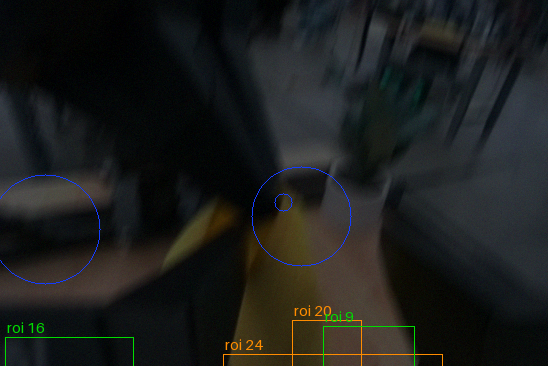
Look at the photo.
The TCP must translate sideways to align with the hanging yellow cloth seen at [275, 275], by 1.1 centimeters to the left.
